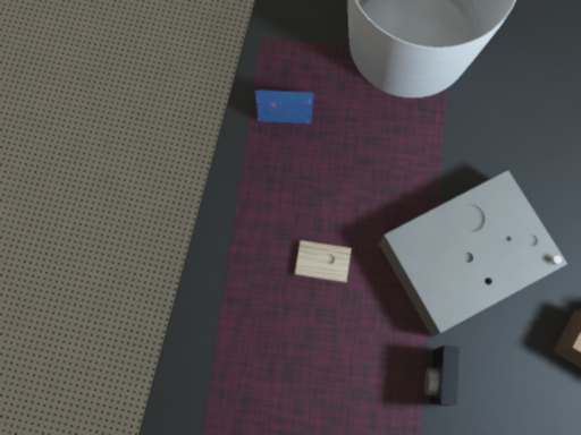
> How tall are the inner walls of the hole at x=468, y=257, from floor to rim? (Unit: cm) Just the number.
0.6
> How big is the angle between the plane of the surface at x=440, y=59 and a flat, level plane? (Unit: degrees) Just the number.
85
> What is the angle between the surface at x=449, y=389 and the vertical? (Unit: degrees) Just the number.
90
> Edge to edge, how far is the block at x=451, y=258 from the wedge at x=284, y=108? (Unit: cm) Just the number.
21.9
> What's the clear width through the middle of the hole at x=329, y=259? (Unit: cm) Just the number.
1.7
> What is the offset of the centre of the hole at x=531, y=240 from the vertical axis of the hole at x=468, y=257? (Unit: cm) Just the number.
9.5
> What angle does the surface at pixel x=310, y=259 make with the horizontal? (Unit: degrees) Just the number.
0
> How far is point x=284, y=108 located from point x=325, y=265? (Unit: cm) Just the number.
24.4
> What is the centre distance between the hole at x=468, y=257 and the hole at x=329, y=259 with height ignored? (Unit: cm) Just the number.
19.4
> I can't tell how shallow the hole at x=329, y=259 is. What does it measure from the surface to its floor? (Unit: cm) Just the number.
0.5
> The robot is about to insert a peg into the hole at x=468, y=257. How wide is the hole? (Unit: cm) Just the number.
1.4
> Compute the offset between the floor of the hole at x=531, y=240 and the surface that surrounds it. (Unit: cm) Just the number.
0.4
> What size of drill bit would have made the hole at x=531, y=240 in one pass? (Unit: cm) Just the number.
1.7
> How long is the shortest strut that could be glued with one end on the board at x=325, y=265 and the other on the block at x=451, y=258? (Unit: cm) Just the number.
4.4
